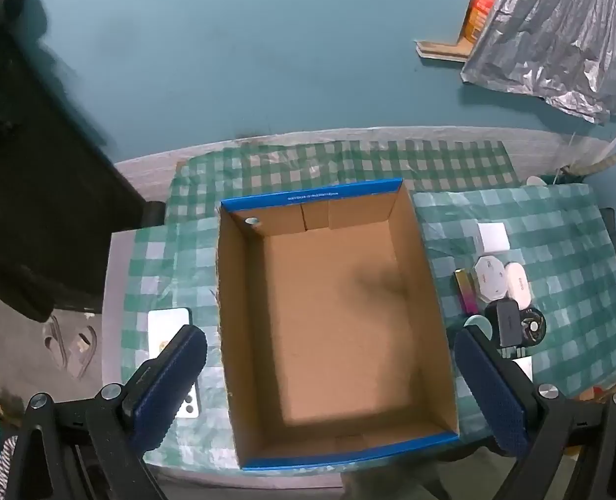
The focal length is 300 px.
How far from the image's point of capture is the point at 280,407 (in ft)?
1.183

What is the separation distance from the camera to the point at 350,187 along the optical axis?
350 mm

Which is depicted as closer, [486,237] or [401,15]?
[486,237]

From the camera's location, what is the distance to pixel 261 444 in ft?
1.070

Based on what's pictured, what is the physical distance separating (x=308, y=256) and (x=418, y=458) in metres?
0.331

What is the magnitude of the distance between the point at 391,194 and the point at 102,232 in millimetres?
937

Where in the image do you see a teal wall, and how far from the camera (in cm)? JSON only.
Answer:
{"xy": [232, 30], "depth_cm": 53.5}

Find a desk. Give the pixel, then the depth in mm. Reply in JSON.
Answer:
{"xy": [573, 252], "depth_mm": 397}

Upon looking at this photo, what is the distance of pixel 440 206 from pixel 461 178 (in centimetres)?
51.3

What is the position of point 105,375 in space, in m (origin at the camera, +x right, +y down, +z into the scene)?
(-0.333, 0.206, 0.382)

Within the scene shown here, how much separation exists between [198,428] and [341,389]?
21.0 cm

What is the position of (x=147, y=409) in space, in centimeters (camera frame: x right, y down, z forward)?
(-4.5, 4.4, 6.7)

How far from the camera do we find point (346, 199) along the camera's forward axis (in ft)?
1.225

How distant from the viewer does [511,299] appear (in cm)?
36.0

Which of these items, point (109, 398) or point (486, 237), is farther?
point (486, 237)

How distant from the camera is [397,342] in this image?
0.382 meters

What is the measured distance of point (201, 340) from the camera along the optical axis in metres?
0.104

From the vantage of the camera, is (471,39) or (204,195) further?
(204,195)

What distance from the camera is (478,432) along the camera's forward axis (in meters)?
0.319
